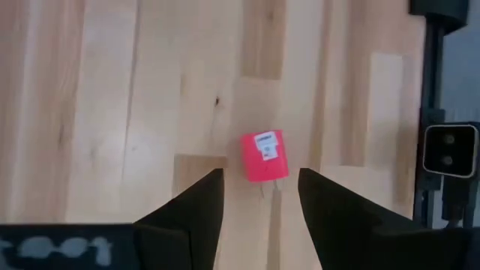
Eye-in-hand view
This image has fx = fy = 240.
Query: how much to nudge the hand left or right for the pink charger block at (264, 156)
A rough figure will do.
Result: I'd say 7 millimeters to the right.
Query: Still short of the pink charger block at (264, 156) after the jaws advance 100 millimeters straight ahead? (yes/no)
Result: No
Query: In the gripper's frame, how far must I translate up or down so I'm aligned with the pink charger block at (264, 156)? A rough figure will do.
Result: You'd move 23 millimeters down.
